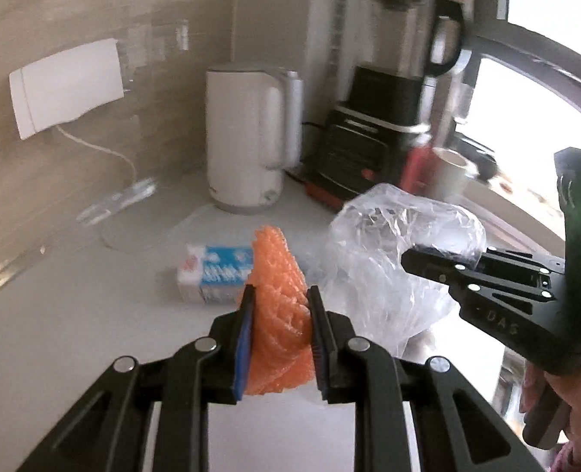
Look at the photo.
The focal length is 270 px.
Q: Given pixel (x=89, y=86) and pixel (x=475, y=73), return the one closer to the camera.
A: Pixel (x=89, y=86) is nearer.
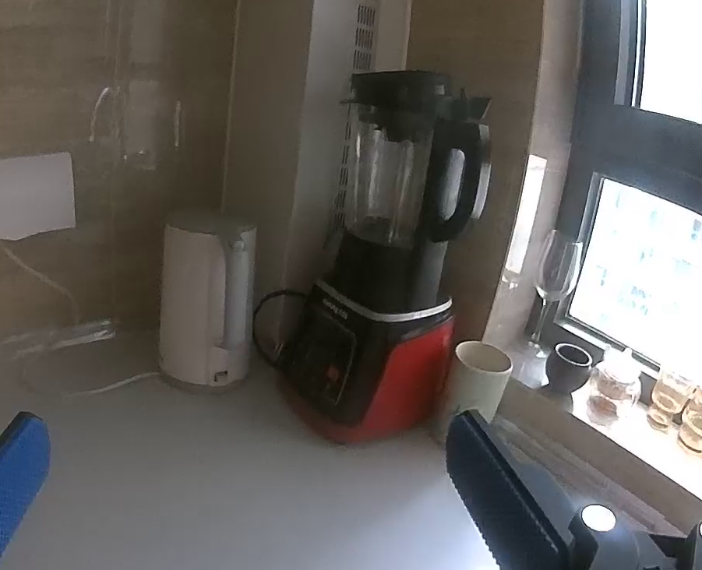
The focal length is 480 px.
Q: Given pixel (x=78, y=153) and pixel (x=233, y=190), return the one closer to the camera.
A: Pixel (x=78, y=153) is nearer.
